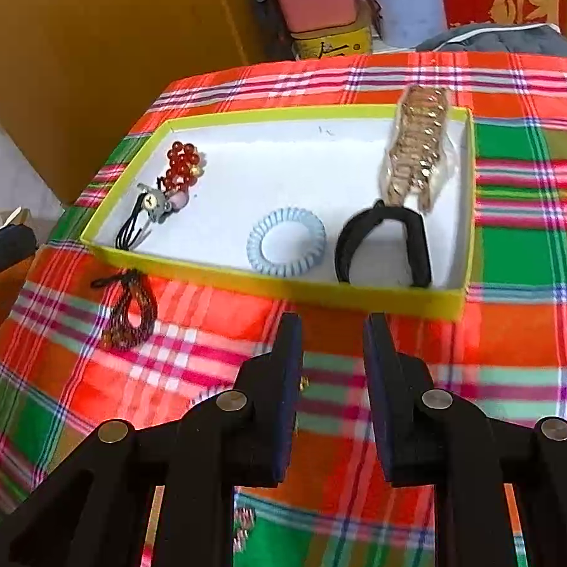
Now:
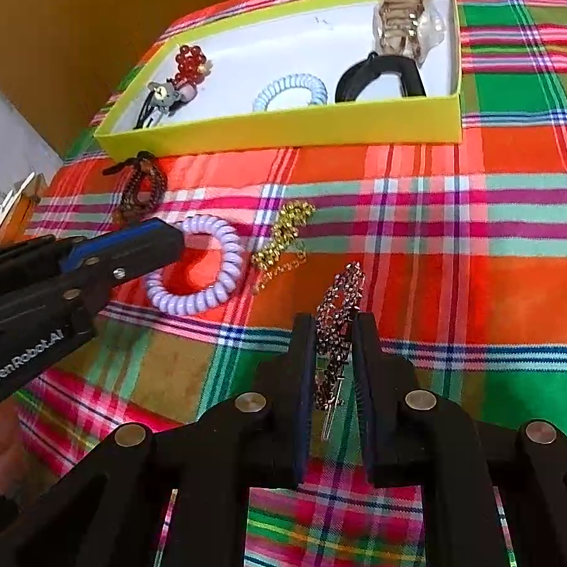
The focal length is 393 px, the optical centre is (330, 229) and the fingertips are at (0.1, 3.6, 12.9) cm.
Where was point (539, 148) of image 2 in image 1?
[537, 334]
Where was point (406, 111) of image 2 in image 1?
[409, 297]
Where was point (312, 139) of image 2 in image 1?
[308, 300]
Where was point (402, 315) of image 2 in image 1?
[384, 503]
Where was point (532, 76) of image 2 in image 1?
[541, 234]
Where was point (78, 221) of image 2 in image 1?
[65, 325]
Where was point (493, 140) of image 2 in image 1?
[492, 322]
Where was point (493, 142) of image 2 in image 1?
[491, 324]
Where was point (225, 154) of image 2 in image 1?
[217, 291]
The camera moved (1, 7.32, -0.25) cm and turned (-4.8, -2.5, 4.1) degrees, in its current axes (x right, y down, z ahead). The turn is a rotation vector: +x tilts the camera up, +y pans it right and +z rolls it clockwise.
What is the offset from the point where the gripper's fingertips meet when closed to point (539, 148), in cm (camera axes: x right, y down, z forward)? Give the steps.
In image 1: (537, 334)
Lens distortion: too large to triangulate
Depth ≈ 18.0 cm
Right of the camera ≈ 10.8 cm
Down from the camera ≈ -4.2 cm
From the fingertips = (right, down, depth) - fingertips = (10.8, -4.2, 18.0) - (0.1, 3.6, 12.9) = (10.7, -7.8, 5.1) cm
Between the fingers? no
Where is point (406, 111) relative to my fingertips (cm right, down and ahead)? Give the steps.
In image 1: (409, 297)
Lens distortion: small
Corrected for the turn = (409, 297) rotated by (4.8, 2.5, -4.1) degrees = (430, 258)
Disparity in y = 258 - 111 = 147 px
Pixels from centre = 258 - 229 = 29 px
Depth = (focal length × move down - pixels from centre × move ahead) / disparity = (393 × 7.32 - 29 × (-0.25)) / 147 = (2876.76 - (-7.25)) / 147 = 2884.01 / 147 = 19.6 cm
Right of the camera ≈ 4.0 cm
Down from the camera ≈ -6.2 cm
From the fingertips = (right, down, depth) - fingertips = (4.0, -6.2, 19.6) - (0.1, 3.6, 12.9) = (3.9, -9.8, 6.7) cm
Between the fingers? no
